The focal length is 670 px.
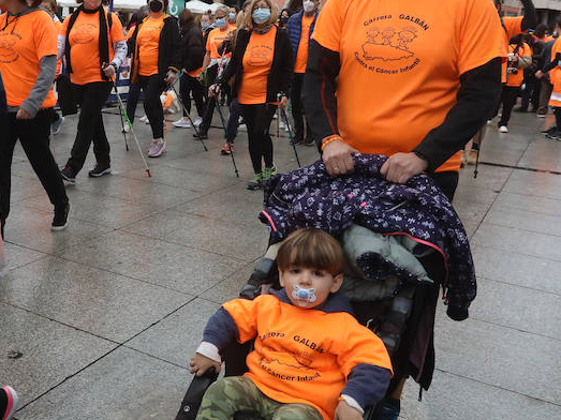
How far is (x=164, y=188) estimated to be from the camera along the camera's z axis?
7.03 meters

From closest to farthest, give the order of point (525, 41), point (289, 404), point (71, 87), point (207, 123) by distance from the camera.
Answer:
point (289, 404) < point (71, 87) < point (207, 123) < point (525, 41)

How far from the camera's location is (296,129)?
10.7m

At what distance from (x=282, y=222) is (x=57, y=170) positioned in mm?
3180

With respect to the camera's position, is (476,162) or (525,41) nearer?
(476,162)

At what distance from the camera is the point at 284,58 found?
23.3ft

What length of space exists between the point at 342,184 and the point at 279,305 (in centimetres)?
53

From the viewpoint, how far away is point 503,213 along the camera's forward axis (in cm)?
699

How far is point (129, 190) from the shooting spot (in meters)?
6.85

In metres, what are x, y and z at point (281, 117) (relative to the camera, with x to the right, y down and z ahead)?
(-0.05, -1.68, 12.16)

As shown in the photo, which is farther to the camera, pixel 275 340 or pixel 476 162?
pixel 476 162

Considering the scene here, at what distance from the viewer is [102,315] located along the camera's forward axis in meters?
3.82

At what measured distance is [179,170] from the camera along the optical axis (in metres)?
7.98

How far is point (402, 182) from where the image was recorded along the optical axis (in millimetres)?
2489

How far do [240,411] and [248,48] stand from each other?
5.54 m

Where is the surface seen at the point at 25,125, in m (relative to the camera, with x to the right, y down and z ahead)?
(-2.03, -0.67, 5.02)

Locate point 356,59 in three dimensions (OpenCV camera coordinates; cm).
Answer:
(28, -60, 270)

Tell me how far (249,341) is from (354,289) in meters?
0.39

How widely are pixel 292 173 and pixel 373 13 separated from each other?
711mm

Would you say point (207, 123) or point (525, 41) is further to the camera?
point (525, 41)

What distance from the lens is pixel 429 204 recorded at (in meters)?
2.42

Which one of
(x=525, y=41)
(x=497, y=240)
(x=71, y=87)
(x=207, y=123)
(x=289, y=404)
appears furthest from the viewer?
(x=525, y=41)

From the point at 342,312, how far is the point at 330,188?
487 mm
